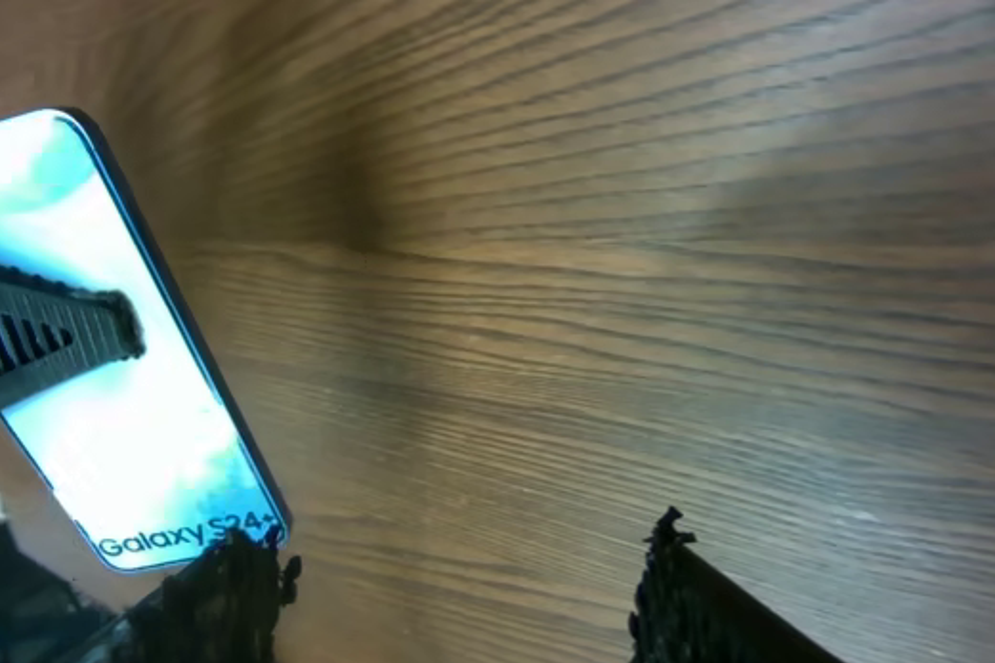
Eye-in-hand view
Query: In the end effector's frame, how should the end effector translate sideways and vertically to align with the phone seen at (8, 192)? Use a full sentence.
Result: The sideways and vertical offset from the gripper's axis to the phone seen at (8, 192) is 123 mm to the left and 39 mm up.
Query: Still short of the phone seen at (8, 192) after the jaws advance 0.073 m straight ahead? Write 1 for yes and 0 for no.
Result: 1
